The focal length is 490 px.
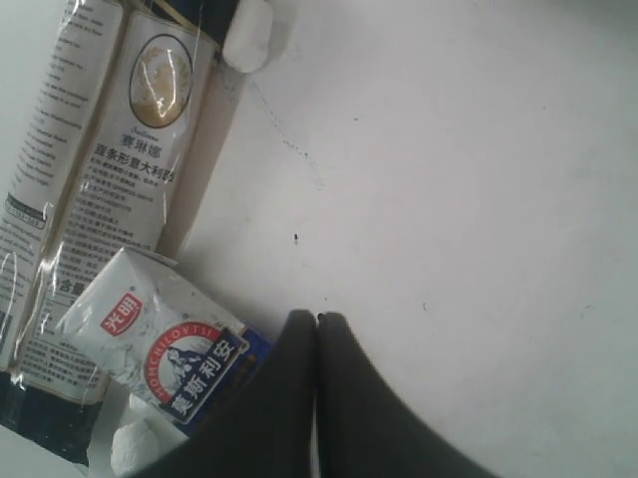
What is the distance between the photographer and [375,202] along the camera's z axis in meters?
0.237

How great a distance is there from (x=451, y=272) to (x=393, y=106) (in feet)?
0.273

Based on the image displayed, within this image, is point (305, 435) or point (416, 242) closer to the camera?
point (305, 435)

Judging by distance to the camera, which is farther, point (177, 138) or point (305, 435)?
point (177, 138)

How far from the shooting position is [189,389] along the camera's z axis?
0.198 meters

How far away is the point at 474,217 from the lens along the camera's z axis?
0.227 m

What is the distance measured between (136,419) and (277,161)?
0.156 m

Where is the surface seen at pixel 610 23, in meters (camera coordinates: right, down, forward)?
(0.126, -0.084, 0.213)

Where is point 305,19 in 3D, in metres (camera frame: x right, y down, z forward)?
(-0.006, -0.098, 0.243)

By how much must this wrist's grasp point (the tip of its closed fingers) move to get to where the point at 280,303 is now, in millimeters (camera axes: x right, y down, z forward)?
(-18, 11, 128)

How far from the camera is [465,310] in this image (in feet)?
0.750

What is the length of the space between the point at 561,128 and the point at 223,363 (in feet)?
0.581

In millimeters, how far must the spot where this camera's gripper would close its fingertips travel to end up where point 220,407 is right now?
100

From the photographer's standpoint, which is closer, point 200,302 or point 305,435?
point 305,435

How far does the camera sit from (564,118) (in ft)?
0.714

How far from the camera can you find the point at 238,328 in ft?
0.703

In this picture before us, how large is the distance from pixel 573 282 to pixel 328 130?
13.1cm

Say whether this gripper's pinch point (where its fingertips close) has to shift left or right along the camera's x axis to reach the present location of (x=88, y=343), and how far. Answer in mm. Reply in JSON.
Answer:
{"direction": "left", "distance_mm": 93}

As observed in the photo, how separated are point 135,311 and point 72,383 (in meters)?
0.080

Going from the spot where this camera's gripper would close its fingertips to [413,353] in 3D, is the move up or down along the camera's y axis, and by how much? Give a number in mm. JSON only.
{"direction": "down", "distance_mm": 32}

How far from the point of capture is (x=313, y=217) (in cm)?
24.4

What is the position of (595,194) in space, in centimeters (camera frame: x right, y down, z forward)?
(12.1, -1.0, 21.6)

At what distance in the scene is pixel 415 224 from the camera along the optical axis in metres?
0.233

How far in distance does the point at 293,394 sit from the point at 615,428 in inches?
7.88

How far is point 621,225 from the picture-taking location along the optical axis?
0.214 m
